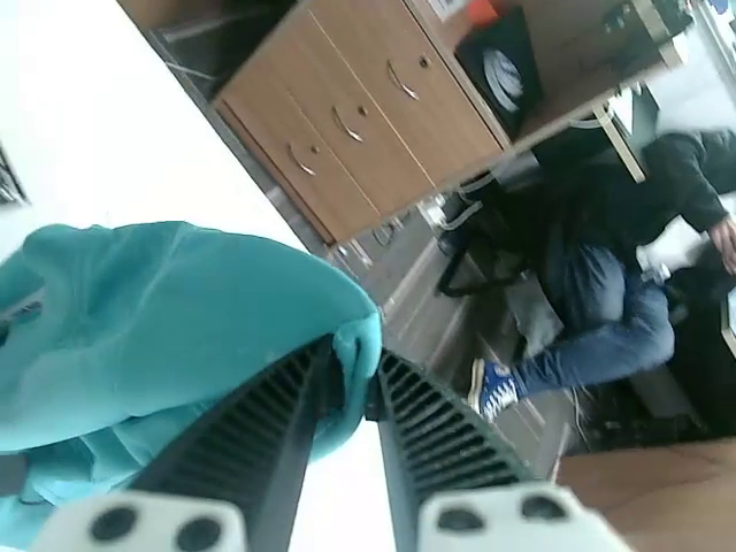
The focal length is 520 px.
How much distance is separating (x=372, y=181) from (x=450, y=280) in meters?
0.682

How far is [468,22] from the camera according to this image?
4.013 ft

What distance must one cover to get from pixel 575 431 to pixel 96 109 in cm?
229.2

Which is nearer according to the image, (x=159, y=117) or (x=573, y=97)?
(x=159, y=117)

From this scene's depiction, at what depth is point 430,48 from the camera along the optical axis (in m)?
1.115

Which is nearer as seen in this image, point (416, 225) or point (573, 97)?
point (573, 97)

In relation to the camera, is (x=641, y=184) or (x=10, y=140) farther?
(x=641, y=184)

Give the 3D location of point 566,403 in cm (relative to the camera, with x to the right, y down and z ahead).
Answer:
(82.0, 55.5, 227.9)

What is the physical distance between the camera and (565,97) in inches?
44.33

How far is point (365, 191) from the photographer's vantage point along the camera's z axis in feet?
4.530

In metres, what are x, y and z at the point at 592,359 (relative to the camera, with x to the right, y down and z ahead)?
(0.589, 0.228, 1.433)

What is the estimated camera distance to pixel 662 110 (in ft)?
5.689

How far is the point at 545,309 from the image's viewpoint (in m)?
2.094

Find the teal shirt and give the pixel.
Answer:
[174, 311]

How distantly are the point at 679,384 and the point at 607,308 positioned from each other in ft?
2.511

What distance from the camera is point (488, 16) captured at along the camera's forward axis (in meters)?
1.232

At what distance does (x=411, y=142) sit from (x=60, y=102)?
37.25 inches

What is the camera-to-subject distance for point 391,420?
4.05 inches
